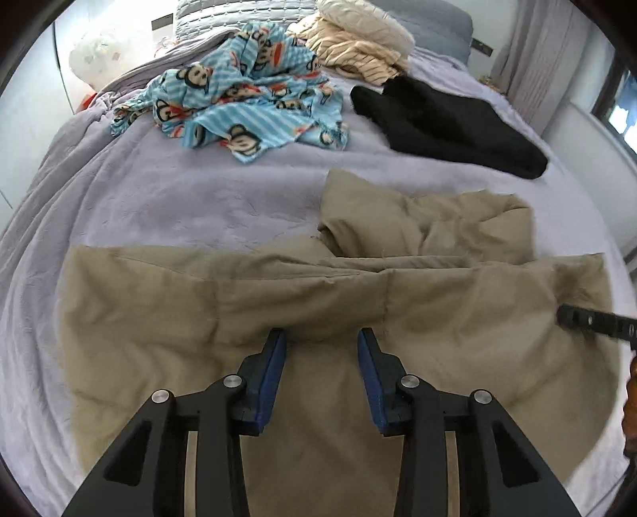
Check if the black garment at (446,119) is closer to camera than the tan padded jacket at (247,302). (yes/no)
no
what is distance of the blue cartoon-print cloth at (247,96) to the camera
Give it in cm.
32.3
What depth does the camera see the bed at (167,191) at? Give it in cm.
23.8
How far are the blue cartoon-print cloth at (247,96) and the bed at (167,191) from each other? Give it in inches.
8.8
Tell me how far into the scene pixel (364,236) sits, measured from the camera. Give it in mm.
177
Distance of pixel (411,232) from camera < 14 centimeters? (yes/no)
no
